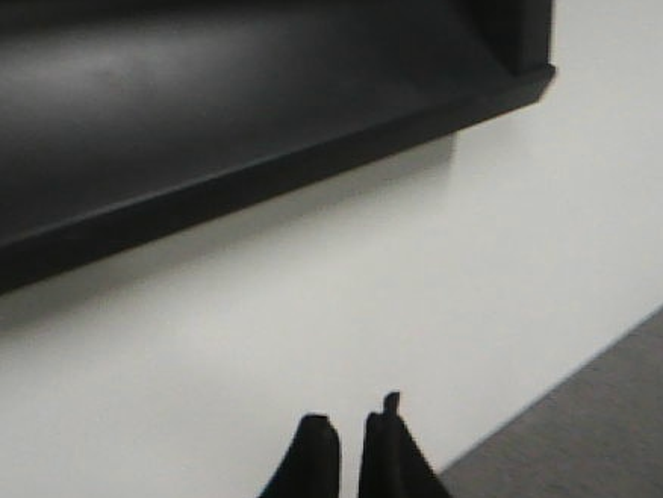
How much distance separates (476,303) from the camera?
0.589 m

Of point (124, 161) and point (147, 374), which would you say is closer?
point (124, 161)

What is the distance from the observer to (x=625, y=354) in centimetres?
73.4

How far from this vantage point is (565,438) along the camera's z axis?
63.5 centimetres

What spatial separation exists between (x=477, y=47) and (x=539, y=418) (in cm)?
36.6

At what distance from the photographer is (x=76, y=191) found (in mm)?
295

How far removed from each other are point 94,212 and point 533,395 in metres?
0.504

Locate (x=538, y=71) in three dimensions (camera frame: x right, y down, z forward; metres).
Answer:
(0.123, -0.105, 0.443)

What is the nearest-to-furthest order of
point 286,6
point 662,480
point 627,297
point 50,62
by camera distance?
1. point 50,62
2. point 286,6
3. point 662,480
4. point 627,297

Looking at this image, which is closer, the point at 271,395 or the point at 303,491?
the point at 303,491

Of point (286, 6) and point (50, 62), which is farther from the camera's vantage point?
point (286, 6)

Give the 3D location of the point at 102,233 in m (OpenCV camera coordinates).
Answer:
(-0.091, -0.006, 0.300)

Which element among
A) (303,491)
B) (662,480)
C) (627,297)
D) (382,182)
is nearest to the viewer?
(303,491)

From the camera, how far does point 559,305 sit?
67.3cm

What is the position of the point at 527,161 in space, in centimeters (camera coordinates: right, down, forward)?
(15.4, -6.9, 58.2)

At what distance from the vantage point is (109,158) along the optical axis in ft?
1.001

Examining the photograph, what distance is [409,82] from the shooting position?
397mm

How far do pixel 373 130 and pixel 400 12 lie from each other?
80 mm

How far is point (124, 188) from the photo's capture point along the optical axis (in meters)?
0.304

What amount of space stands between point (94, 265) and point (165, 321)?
5.4cm

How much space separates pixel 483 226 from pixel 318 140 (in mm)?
246

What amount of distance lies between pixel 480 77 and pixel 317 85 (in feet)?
0.356

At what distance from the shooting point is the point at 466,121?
0.424 meters
